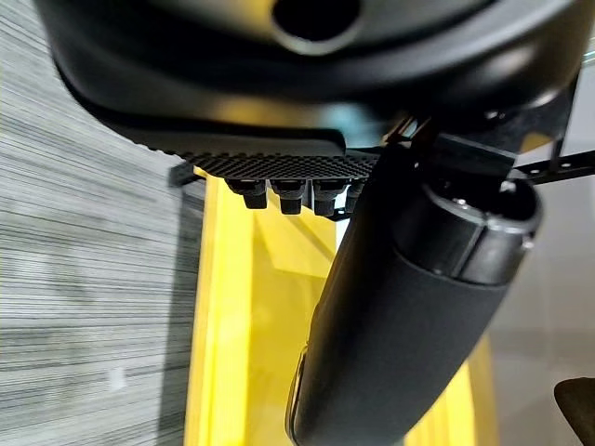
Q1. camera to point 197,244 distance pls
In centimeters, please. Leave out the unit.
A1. 70.7

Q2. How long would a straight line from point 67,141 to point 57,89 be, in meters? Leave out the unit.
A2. 0.106

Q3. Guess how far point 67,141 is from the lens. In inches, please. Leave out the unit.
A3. 21.4

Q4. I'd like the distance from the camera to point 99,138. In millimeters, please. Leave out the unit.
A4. 587

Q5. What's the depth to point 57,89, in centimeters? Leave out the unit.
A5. 54.5

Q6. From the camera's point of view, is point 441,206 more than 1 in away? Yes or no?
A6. yes

